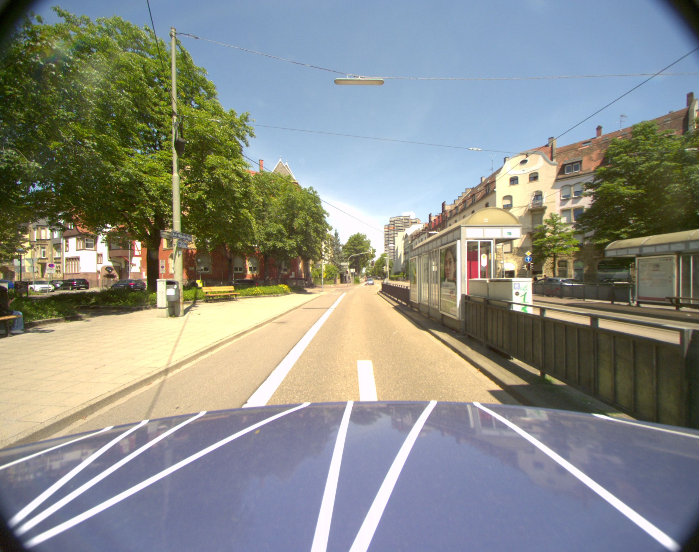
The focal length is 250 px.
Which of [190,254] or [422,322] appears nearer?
[422,322]

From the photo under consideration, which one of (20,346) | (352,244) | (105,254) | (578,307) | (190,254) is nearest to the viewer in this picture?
(20,346)

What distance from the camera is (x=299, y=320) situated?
9519mm

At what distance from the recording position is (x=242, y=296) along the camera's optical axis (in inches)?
623

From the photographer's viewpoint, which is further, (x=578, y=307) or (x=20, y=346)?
(x=578, y=307)

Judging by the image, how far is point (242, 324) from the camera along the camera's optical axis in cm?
841

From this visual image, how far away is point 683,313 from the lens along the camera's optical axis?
30.8 ft

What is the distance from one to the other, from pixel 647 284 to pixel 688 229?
10515 mm

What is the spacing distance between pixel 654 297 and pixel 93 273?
64.2 meters

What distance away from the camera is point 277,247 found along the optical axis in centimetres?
2085

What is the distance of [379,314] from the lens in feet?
35.6

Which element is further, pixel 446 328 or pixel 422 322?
pixel 422 322

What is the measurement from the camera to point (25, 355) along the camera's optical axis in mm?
4832

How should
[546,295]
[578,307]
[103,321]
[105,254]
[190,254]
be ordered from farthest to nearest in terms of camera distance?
[105,254]
[190,254]
[546,295]
[578,307]
[103,321]

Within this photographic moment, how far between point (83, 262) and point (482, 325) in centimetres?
5930

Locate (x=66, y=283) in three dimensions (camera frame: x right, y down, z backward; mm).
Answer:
(-40732, 647, -35156)

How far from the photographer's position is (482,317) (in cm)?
471

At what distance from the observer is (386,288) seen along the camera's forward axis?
19.9 metres

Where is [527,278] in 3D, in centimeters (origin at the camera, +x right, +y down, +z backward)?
(2650, -9, -3675)

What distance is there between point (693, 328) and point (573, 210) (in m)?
34.8

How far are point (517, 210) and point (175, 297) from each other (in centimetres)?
4420

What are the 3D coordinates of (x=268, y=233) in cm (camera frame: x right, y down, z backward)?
(-669, -370, -1989)

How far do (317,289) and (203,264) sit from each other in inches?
597
